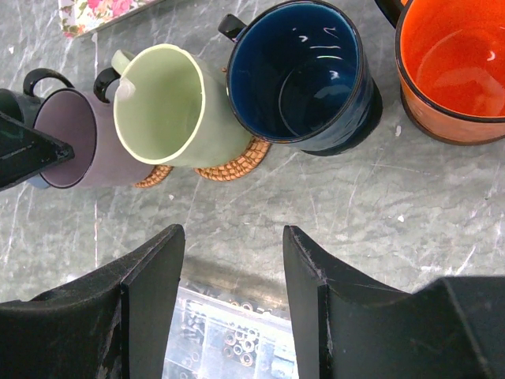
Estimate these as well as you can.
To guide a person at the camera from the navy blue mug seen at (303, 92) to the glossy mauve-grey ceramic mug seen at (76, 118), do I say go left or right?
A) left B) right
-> A
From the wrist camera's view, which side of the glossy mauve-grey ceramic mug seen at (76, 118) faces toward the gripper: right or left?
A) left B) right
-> B
